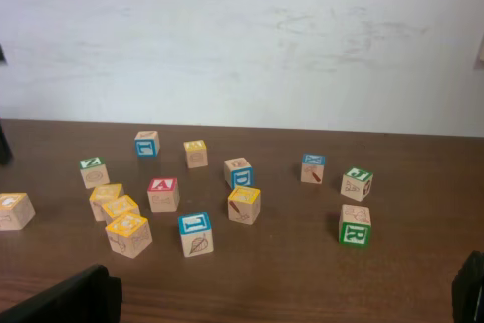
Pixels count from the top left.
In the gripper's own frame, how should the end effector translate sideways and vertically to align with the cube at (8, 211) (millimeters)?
290 mm to the left, 120 mm down
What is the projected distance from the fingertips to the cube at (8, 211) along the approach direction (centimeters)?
around 22.7 cm
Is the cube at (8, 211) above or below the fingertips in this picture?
above
